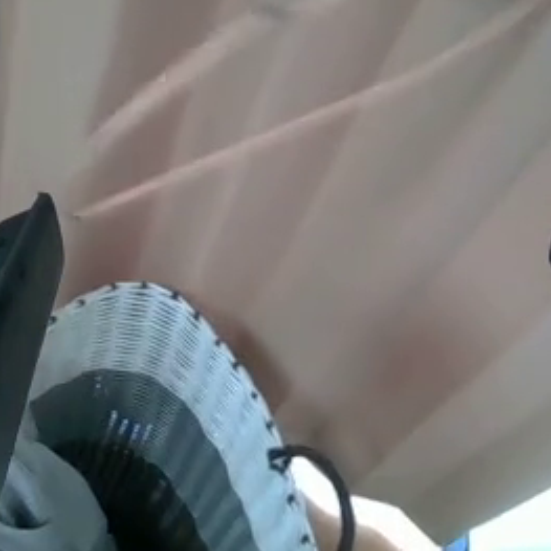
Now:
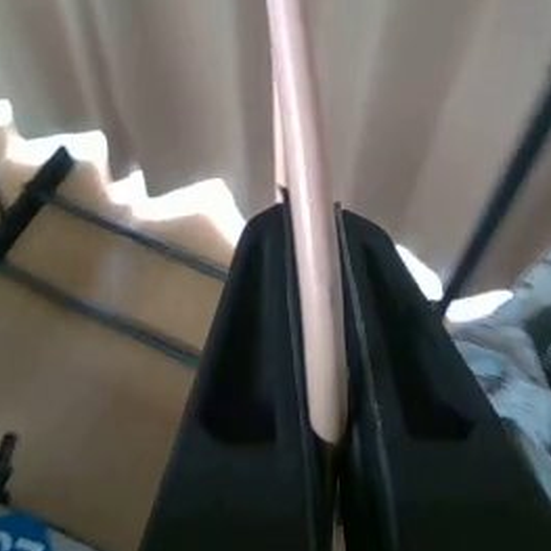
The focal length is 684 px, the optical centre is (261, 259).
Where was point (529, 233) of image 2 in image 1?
hidden
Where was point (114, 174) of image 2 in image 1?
out of view
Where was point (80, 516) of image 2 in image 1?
out of view
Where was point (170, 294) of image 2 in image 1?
out of view
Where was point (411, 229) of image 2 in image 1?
out of view
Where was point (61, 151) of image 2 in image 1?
out of view
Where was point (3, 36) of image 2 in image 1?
out of view
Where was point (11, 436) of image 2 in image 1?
out of view
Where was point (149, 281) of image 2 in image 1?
out of view
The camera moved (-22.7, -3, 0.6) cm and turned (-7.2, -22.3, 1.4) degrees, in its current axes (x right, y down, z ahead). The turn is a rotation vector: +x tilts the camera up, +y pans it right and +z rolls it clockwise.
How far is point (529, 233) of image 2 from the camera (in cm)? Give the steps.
In image 1: hidden, so can't triangulate
Depth by eye ≈ 100.7 cm
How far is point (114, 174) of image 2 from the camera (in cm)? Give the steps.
In image 1: out of view, so can't triangulate
Depth by eye ≈ 120.3 cm
